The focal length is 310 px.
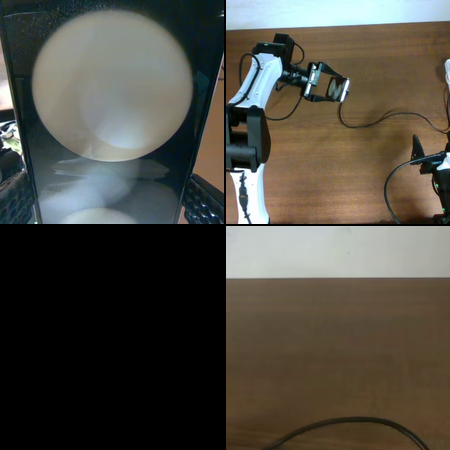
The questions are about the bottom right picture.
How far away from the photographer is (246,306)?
0.554 metres

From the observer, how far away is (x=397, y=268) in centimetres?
59.8

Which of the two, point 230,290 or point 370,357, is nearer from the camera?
point 370,357

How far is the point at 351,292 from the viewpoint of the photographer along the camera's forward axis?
56.9 cm

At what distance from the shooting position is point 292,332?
47.1 cm

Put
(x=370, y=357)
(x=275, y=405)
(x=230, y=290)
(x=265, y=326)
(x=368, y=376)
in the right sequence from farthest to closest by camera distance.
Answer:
(x=230, y=290) → (x=265, y=326) → (x=370, y=357) → (x=368, y=376) → (x=275, y=405)

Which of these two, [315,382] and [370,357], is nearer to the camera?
[315,382]

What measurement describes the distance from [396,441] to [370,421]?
1.36 inches

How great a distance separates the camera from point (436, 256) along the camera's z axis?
22.46 inches

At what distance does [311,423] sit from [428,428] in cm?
11.6

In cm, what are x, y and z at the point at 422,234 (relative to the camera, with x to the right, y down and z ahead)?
(15.7, -19.2, 55.3)

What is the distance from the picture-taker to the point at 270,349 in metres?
0.437

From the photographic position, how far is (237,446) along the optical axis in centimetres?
30.8

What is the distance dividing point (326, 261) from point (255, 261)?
5.80 inches

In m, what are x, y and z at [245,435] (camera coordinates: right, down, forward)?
(-0.090, 0.095, 0.319)

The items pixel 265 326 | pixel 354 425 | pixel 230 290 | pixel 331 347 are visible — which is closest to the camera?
pixel 354 425

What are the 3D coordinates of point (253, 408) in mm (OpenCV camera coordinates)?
(-90, 75, 348)

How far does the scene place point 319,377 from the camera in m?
0.380

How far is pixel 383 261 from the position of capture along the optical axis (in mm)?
595

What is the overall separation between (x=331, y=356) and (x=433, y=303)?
21.0 centimetres

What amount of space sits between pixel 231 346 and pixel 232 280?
0.252 meters

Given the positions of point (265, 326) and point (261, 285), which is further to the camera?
point (261, 285)

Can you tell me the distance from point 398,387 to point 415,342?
0.092m
